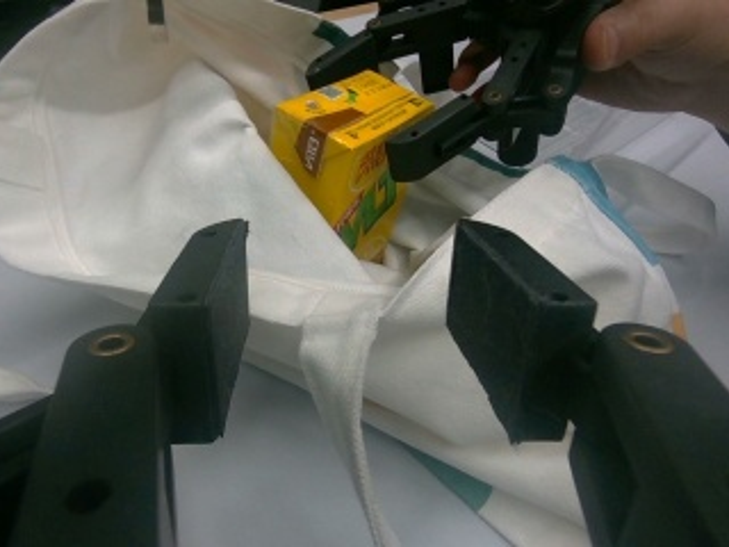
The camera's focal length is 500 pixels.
### depth from camera for pixel (x=474, y=507)
I need it in inches.
Approximately 8.2 inches

### Please report the distance between the lens and pixel (x=504, y=445). I need it in inches.
Approximately 7.6 inches

### How far back from the lens is pixel (x=716, y=395) (inches)?
Approximately 2.6 inches

### Estimate the distance from the camera to pixel (x=260, y=35). I need it in inches.
Approximately 10.1 inches

### farther from camera: pixel (x=657, y=229) or pixel (x=137, y=288)?
Pixel (x=657, y=229)

